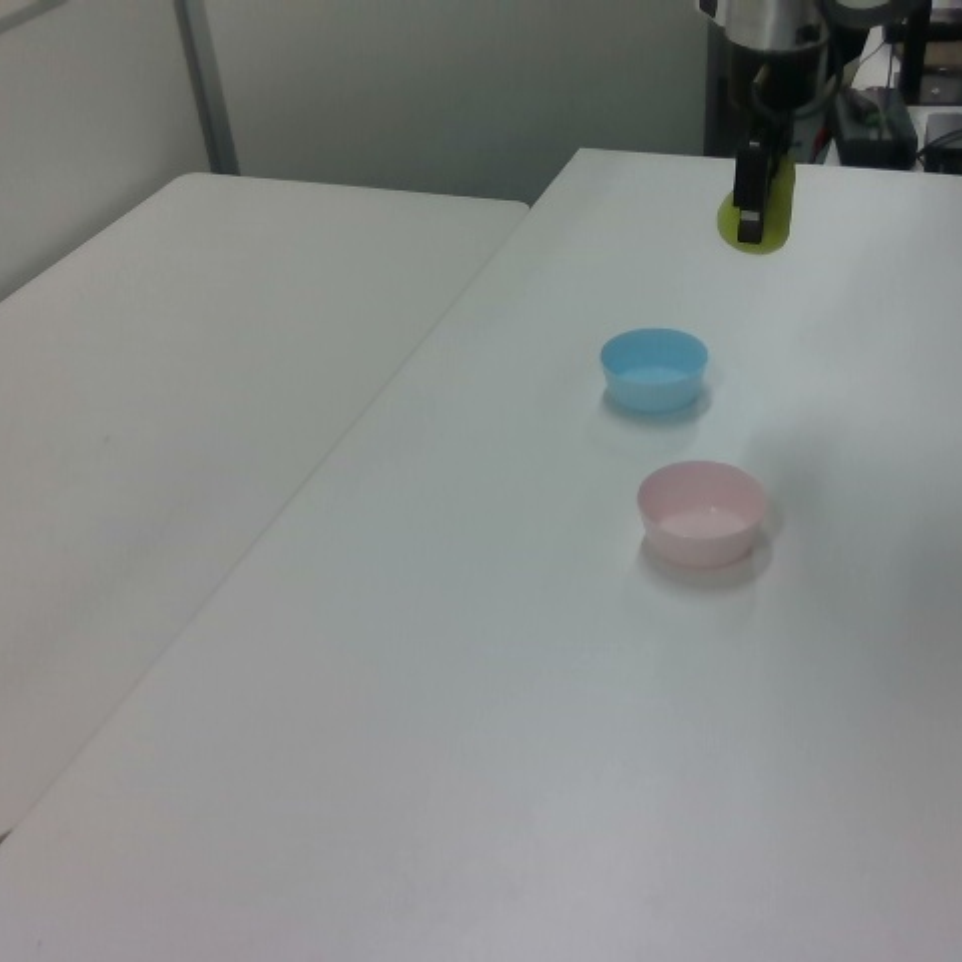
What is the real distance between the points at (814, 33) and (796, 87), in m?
0.046
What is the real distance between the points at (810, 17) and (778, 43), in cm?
3.1
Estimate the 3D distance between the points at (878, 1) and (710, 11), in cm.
22.3
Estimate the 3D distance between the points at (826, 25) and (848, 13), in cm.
13.3
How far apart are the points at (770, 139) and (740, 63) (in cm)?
6.9
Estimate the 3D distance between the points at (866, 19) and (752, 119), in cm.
17.6
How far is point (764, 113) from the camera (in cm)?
103.8
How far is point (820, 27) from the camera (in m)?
0.996
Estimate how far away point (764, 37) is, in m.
0.993
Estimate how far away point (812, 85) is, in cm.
104.0
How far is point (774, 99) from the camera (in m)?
1.029
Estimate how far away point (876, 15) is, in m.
0.872
